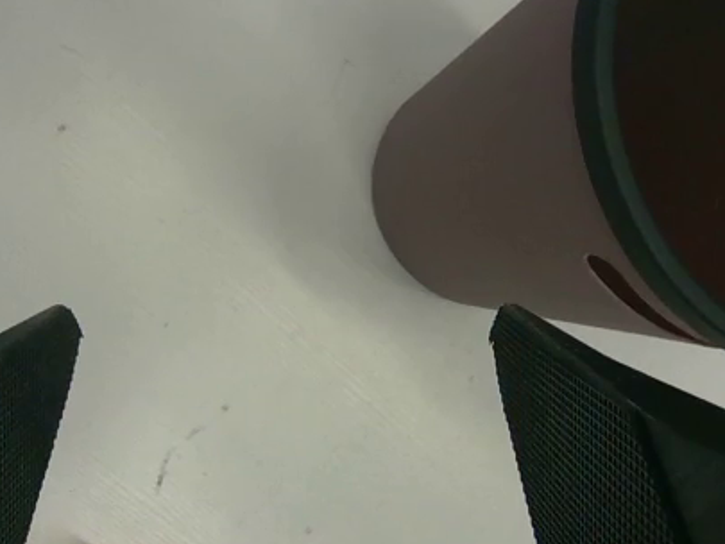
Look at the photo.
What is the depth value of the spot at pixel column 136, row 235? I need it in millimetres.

The spot at pixel column 136, row 235 appears at a camera distance of 408 millimetres.

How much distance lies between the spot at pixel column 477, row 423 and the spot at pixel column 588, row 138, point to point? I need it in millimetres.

From the spot at pixel column 477, row 423 to the spot at pixel column 588, row 138 it is 295 millimetres.

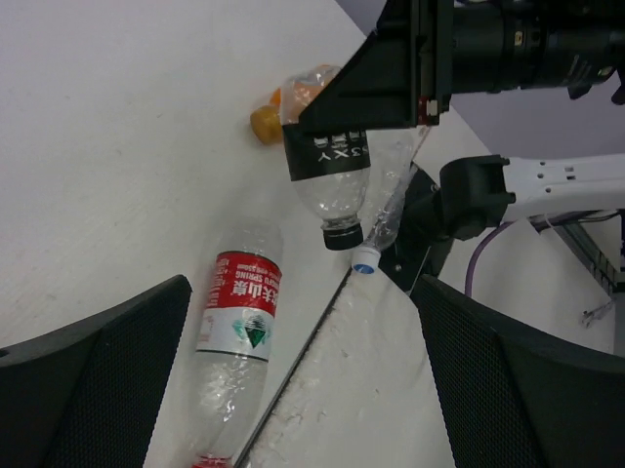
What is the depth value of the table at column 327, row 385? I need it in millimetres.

The table at column 327, row 385 appears at a camera distance of 402 millimetres.

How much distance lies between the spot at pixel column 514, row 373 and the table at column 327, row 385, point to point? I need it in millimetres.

From the spot at pixel column 514, row 373 to the table at column 327, row 385 it is 348 millimetres.

